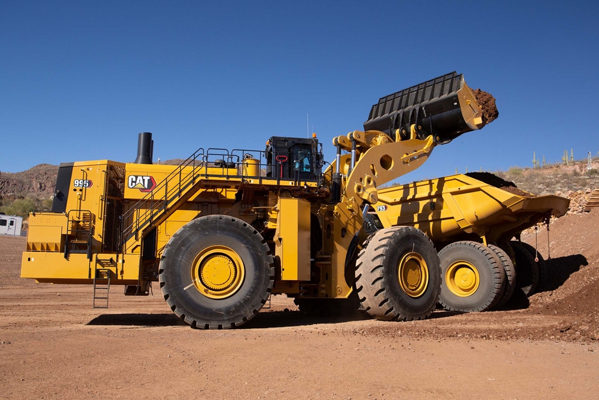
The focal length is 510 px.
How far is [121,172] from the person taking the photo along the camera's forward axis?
1121cm

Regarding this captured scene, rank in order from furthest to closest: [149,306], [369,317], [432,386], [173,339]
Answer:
[149,306], [369,317], [173,339], [432,386]

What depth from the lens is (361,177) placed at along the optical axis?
11.9 m

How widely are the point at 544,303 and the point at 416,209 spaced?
386 cm

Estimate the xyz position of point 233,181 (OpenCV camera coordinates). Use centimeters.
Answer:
(-135, -39, 1049)

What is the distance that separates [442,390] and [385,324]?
4680 millimetres

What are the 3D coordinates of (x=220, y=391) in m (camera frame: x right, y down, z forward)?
(-0.82, 2.00, 5.35)

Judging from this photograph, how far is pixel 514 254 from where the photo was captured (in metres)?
13.5

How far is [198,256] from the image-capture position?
31.8 ft

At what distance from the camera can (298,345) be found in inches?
307

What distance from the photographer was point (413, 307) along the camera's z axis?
10575 mm

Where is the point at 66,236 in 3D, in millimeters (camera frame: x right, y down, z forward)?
(-4654, 721, 10188)

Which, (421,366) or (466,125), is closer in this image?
(421,366)

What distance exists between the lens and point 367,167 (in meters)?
12.0

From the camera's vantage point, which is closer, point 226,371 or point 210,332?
point 226,371

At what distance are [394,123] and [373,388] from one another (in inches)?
378

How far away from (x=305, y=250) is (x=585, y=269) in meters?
7.98

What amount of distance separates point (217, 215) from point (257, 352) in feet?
12.0

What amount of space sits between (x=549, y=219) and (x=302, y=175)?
6687 millimetres

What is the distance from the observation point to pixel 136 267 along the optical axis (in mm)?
10069

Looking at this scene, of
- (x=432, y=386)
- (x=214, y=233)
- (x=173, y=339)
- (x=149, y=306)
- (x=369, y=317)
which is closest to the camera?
(x=432, y=386)

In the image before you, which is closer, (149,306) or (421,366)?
(421,366)

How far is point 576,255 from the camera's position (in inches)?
586
